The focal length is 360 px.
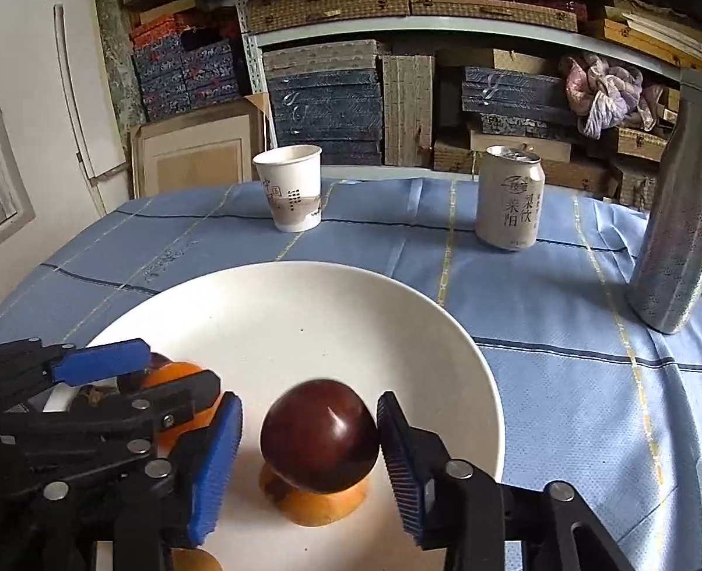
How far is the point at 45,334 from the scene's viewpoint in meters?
0.266

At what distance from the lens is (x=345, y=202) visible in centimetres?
43.2

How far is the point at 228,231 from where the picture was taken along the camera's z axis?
1.335 ft

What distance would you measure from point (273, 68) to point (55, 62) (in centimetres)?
88.0

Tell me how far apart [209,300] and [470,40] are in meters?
1.234

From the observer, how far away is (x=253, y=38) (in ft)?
3.293

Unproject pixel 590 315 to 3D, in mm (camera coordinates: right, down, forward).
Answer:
(195, 20, 244)

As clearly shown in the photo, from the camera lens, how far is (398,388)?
19.8 cm

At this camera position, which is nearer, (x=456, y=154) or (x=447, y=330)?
(x=447, y=330)

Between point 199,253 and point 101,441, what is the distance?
314 mm

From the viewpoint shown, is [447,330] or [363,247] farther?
[363,247]

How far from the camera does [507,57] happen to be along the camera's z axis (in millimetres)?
901

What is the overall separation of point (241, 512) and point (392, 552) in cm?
7.4

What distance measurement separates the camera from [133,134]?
122.7cm

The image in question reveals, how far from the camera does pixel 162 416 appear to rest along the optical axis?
112 mm

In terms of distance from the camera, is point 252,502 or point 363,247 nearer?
point 252,502

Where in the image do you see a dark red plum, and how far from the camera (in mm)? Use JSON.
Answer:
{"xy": [320, 438], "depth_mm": 102}

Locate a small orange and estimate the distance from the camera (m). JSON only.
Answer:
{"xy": [320, 505], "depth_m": 0.121}

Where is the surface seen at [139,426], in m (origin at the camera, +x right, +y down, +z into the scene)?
(-0.070, 0.047, 0.098)
